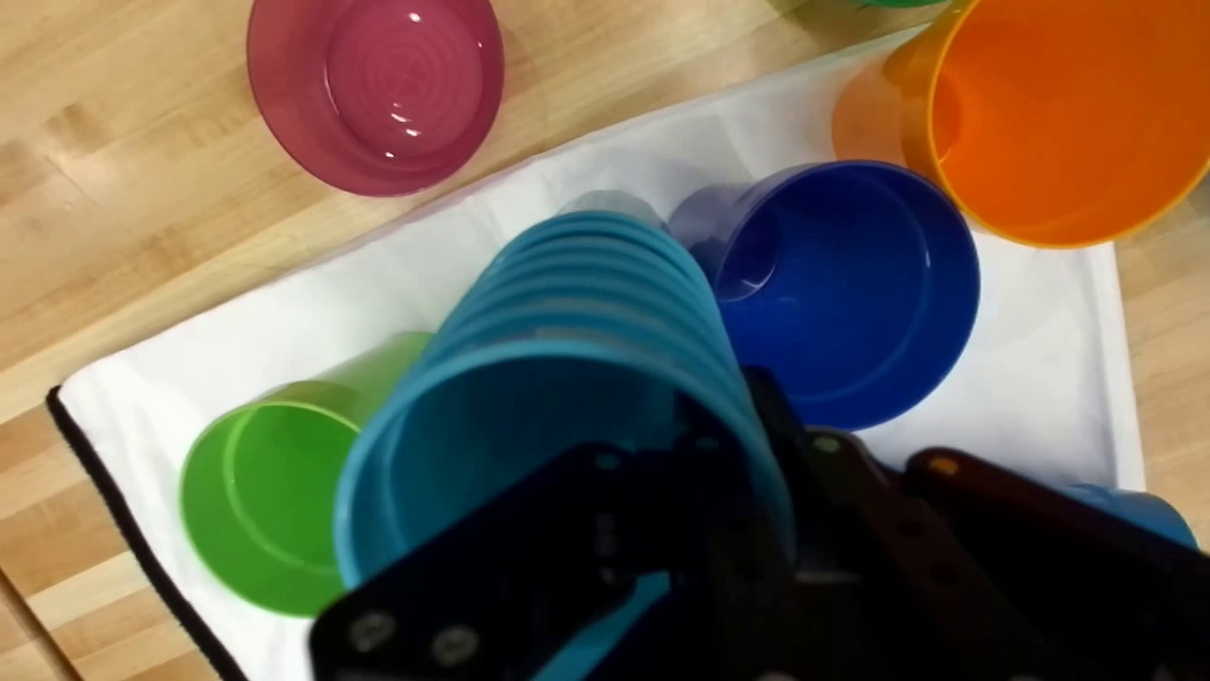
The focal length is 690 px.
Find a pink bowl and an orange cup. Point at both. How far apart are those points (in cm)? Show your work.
Pink bowl: at (375, 72), depth ≈ 36.4 cm
Orange cup: at (1035, 102), depth ≈ 29.5 cm
Offset in the image plane ≈ 30.6 cm
Depth offset = 36.4 − 29.5 = 6.9 cm
Total distance = √(offset in the image plane² + depth offset²) = √(30.6² + 6.9²) = 31.4 cm
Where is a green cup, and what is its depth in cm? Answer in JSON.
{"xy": [267, 455], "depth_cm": 29.8}
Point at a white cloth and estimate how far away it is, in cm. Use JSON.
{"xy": [1031, 405], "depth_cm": 38.5}
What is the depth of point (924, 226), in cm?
25.0
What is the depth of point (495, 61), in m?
0.340
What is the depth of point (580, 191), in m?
0.366
